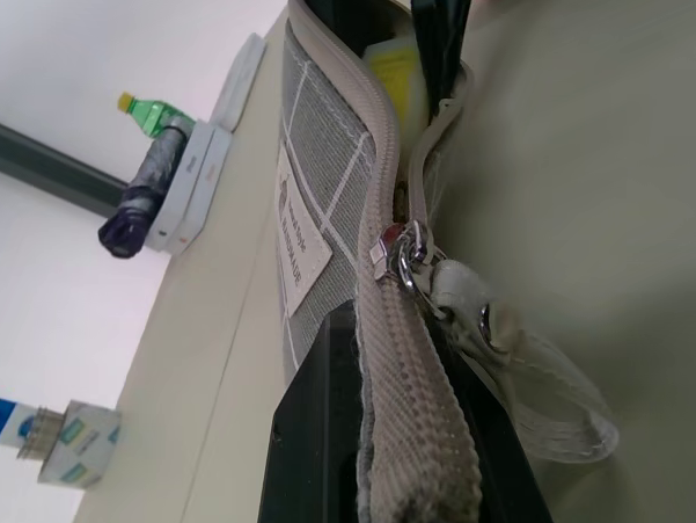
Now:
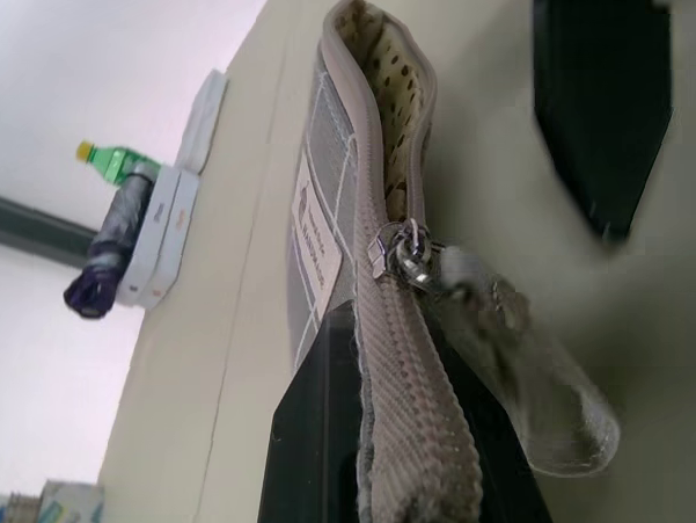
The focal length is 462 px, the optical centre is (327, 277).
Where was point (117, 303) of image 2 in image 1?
[146, 246]
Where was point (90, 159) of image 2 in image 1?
[130, 110]
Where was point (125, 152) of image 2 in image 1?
[163, 106]
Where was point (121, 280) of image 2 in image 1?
[151, 224]
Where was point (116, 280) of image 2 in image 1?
[147, 223]
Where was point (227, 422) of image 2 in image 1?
[245, 342]
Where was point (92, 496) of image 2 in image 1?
[110, 419]
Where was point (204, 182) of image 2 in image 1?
[235, 140]
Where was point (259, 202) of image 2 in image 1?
hidden
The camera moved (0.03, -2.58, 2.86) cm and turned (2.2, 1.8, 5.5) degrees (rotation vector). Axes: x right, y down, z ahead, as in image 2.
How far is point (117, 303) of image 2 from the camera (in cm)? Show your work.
Same point in image 1: (146, 246)
Lens distortion: small
Without the rotation = (146, 246) rotated by (-2.2, -1.8, -5.5) degrees = (128, 282)
Shift in y = 282 - 303 = -21 px
Pixels from centre = 282 - 277 = 5 px
Depth = (focal length × move down - pixels from centre × move ahead) / shift = (462 × (-2.58) - 5 × 2.86) / (-21) = (-1191.96 - 14.3) / (-21) = -1206.26 / (-21) = 57.4 cm
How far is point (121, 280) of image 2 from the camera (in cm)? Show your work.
Same point in image 1: (151, 224)
Lens distortion: small
Without the rotation = (151, 224) rotated by (-2.2, -1.8, -5.5) degrees = (131, 259)
Shift in y = 259 - 280 = -21 px
Pixels from centre = 259 - 277 = -18 px
Depth = (focal length × move down - pixels from centre × move ahead) / shift = (462 × (-2.58) - (-18) × 2.86) / (-21) = (-1191.96 - (-51.48)) / (-21) = -1140.48 / (-21) = 54.3 cm
